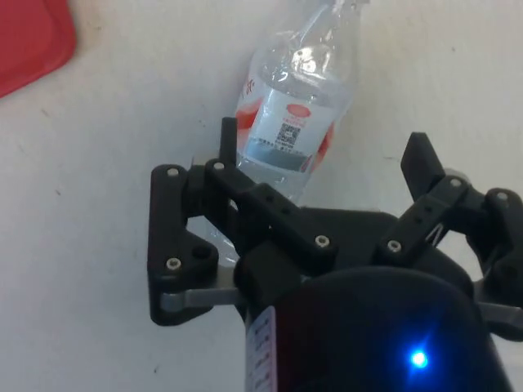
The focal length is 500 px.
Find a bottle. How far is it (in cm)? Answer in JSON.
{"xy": [297, 95], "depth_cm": 27.6}
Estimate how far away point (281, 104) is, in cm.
27.9
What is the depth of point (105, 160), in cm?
36.4
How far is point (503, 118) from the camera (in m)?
0.37
